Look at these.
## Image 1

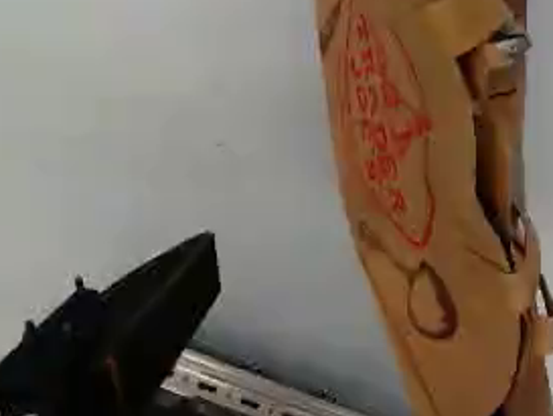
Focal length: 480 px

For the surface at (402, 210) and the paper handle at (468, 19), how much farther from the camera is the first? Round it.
18 centimeters
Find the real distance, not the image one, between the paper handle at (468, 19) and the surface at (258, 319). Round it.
55 centimeters
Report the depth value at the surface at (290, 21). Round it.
50 centimeters
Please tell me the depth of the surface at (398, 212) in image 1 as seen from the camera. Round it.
34 centimeters
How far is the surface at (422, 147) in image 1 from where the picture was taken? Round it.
24 centimeters
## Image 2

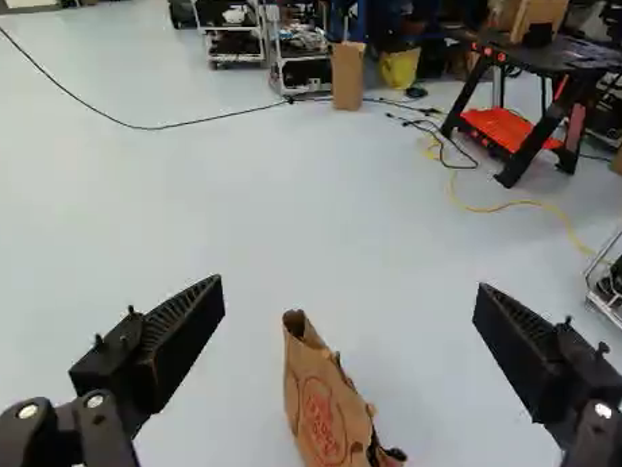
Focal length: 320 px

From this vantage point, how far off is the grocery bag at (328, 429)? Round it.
71 centimeters
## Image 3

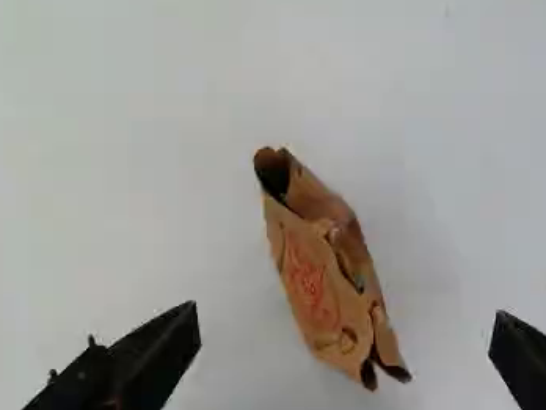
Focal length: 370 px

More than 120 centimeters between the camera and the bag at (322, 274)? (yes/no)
No
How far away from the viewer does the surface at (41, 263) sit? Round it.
93 centimeters
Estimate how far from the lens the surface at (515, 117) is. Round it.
82 centimeters
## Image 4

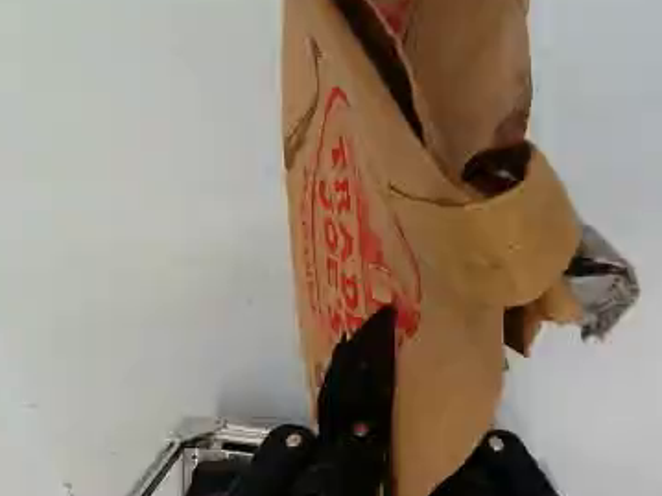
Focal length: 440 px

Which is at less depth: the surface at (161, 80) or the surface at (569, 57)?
The surface at (569, 57)
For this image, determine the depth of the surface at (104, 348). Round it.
76 centimeters
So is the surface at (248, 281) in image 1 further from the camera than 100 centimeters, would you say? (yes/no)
No
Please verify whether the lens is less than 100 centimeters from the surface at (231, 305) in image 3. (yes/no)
Yes
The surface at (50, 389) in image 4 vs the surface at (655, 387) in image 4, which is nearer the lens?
The surface at (655, 387) in image 4
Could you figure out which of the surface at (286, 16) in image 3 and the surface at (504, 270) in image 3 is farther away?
The surface at (286, 16) in image 3
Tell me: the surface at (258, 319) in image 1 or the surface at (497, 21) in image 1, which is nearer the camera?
The surface at (497, 21) in image 1
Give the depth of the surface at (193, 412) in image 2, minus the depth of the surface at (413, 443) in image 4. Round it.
85 centimeters
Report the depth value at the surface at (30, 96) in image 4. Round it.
70 centimeters
